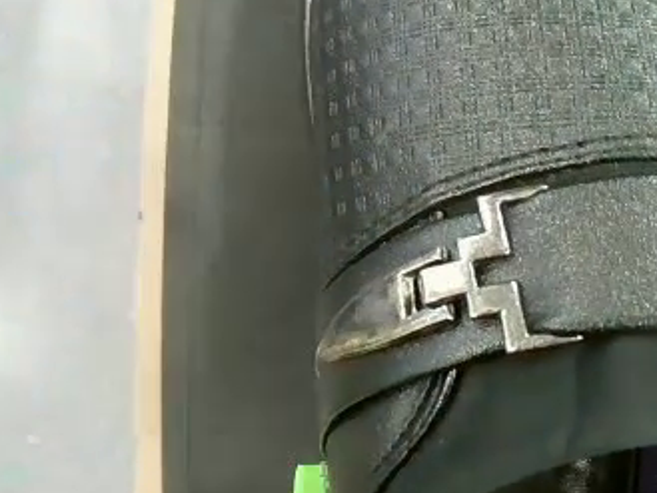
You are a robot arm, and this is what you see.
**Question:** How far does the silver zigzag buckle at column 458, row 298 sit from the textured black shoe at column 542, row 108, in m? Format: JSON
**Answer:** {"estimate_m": 0.029}

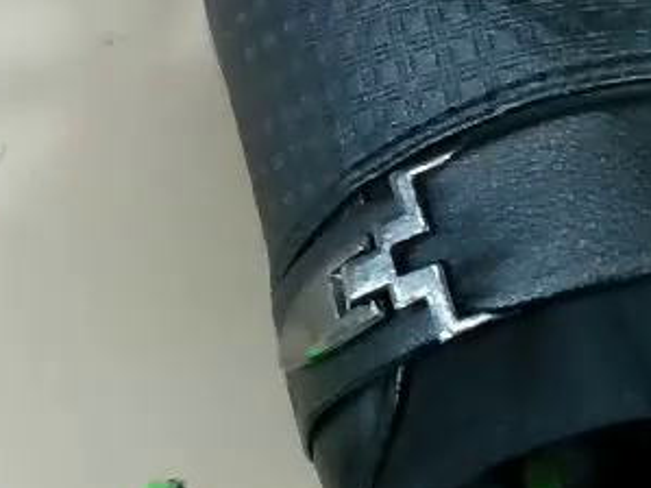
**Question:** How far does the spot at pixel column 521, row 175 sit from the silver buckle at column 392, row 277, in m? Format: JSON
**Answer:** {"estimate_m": 0.020}

